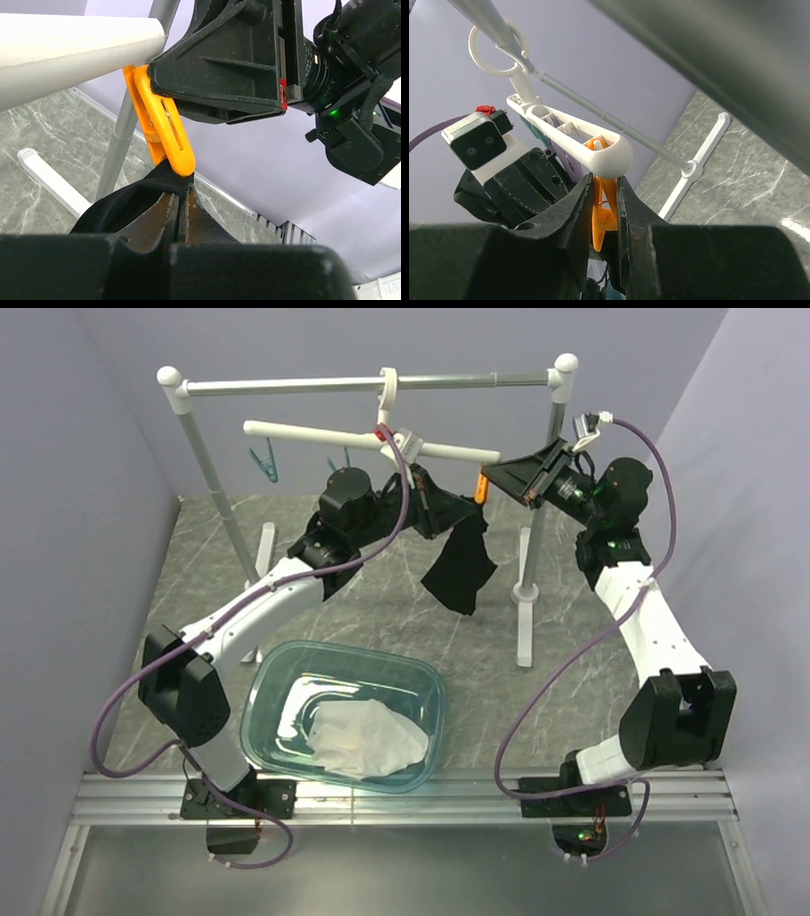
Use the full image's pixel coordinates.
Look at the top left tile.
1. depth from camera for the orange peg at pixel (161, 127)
Roughly 5.4 in from the viewpoint.
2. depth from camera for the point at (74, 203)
Roughly 19.7 in from the viewpoint.
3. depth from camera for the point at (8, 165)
Roughly 19.9 in from the viewpoint.
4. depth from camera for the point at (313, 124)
Roughly 24.3 in from the viewpoint.
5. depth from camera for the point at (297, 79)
Roughly 7.0 in from the viewpoint.
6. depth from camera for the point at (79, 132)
Roughly 25.0 in from the viewpoint.
